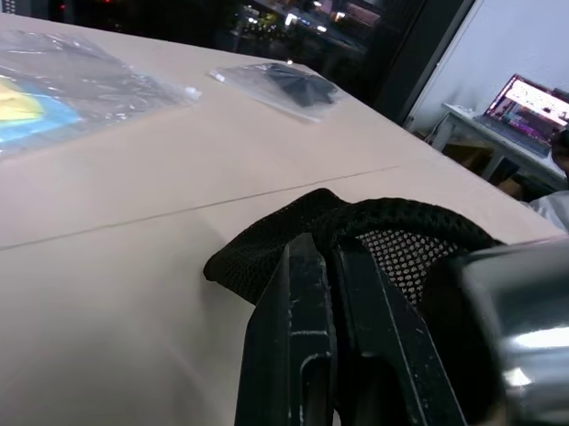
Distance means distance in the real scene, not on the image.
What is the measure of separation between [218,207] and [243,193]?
0.111 feet

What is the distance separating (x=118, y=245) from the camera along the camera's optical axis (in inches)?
7.85

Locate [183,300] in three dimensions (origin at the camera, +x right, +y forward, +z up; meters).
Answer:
(-0.052, 0.186, -0.045)

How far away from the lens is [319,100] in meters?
0.580

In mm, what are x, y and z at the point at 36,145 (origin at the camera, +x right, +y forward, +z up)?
(-164, 238, 45)

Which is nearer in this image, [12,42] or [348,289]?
[348,289]

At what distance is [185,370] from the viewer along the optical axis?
15.7cm

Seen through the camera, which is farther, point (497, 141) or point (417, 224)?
point (497, 141)

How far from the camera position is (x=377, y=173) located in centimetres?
45.6

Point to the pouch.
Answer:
[359,234]

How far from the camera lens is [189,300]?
188 mm

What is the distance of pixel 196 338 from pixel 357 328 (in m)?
0.130

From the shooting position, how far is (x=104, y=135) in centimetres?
28.1

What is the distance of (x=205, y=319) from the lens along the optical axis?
182 millimetres

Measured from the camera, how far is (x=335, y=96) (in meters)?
0.636

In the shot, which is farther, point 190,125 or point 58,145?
point 190,125

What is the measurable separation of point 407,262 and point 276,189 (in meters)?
0.216

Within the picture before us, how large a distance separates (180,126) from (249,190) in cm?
10.2
